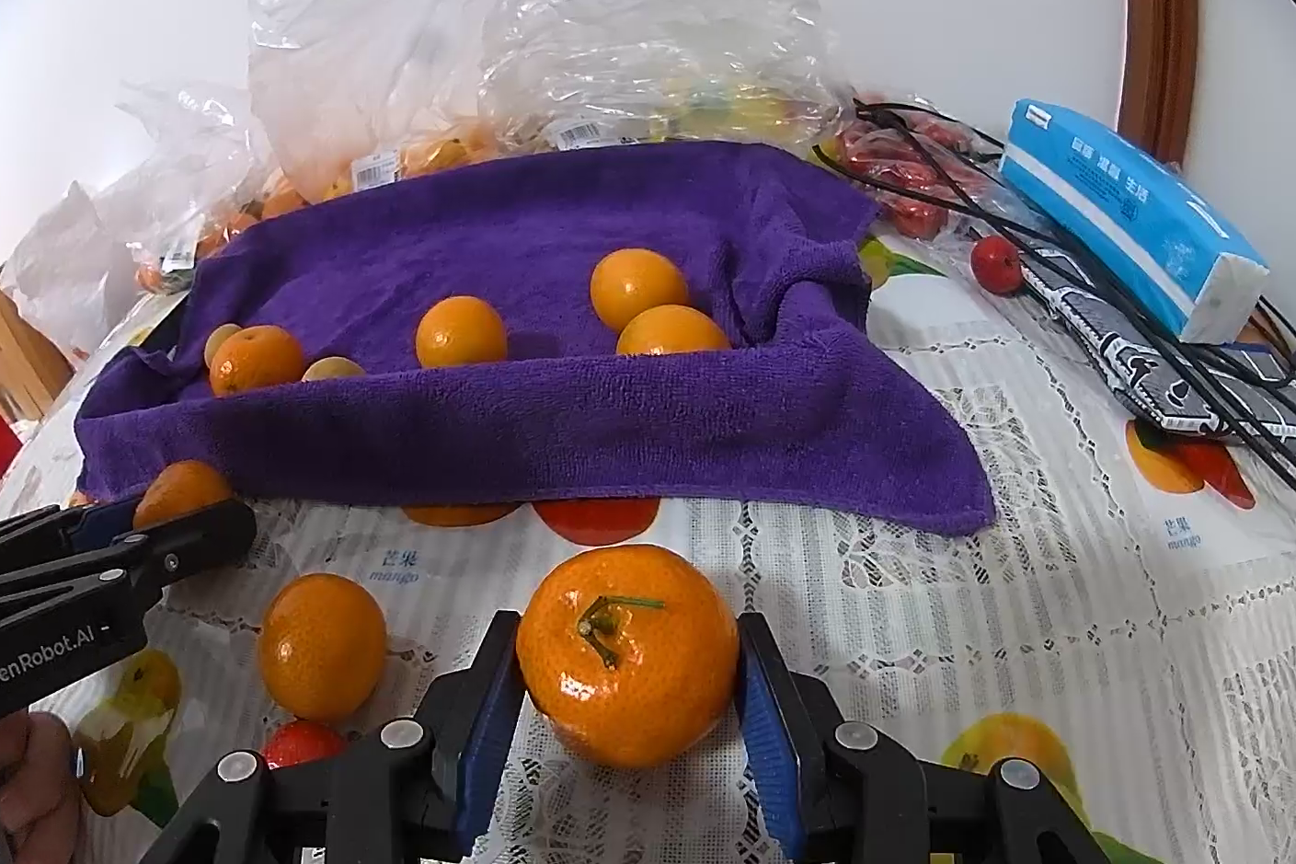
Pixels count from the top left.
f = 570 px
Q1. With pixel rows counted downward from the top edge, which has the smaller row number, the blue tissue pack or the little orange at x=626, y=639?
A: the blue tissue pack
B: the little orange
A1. A: the blue tissue pack

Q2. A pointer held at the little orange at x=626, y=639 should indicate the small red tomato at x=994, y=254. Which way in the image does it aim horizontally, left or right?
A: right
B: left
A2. A: right

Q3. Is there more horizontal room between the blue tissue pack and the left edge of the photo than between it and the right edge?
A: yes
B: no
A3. A: yes

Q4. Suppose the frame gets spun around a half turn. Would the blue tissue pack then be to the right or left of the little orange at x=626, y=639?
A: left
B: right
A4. A: left

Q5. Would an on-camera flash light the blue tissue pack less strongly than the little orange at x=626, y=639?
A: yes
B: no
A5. A: yes

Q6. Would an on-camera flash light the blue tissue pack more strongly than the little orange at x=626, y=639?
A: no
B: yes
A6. A: no

